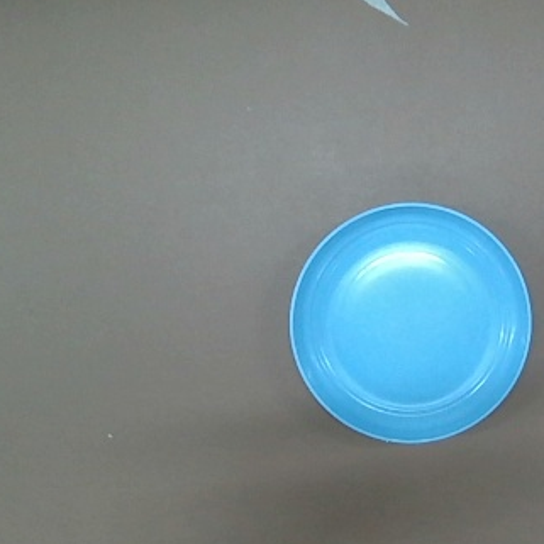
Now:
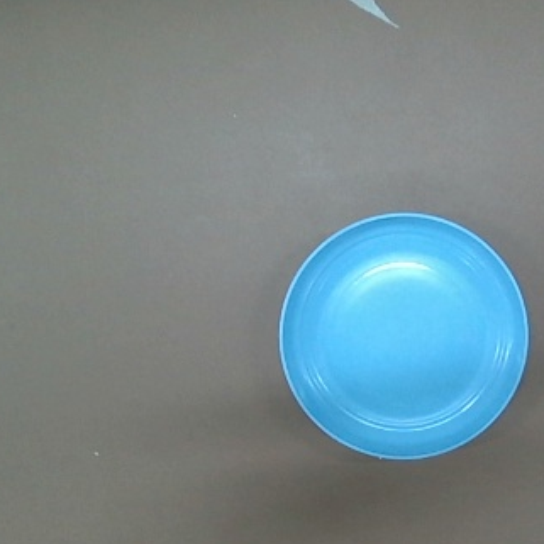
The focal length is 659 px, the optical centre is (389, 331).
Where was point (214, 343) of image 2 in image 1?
[226, 328]
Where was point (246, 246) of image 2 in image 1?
[258, 235]
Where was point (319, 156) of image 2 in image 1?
[330, 148]
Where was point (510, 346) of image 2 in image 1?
[514, 333]
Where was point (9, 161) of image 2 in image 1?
[30, 151]
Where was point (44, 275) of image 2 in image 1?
[62, 261]
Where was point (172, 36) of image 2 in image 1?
[189, 31]
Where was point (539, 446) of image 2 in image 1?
[542, 432]
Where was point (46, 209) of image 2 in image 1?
[65, 197]
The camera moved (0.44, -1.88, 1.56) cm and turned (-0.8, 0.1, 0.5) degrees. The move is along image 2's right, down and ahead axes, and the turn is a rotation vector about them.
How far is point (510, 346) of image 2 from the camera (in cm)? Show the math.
In image 1: (514, 333)
Lens distortion: small
Corrected for the turn = (514, 333) rotated by (0.8, -0.1, -0.5) degrees = (513, 323)
Parallax in y = 323 - 346 = -23 px
Pixels from centre = 323 - 331 = -8 px
Depth = (focal length · move down - pixels from centre · move ahead) / parallax = (659 · (-1.88) - (-8) · 1.56) / (-23) = (-1238.92 - (-12.48)) / (-23) = -1226.44 / (-23) = 53.3 cm
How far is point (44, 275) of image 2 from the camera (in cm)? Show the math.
In image 1: (62, 261)
Lens distortion: small
Corrected for the turn = (62, 261) rotated by (0.8, -0.1, -0.5) degrees = (59, 254)
Parallax in y = 254 - 275 = -21 px
Pixels from centre = 254 - 331 = -77 px
Depth = (focal length · move down - pixels from centre · move ahead) / parallax = (659 · (-1.88) - (-77) · 1.56) / (-21) = (-1238.92 - (-120.12)) / (-21) = -1118.8 / (-21) = 53.3 cm
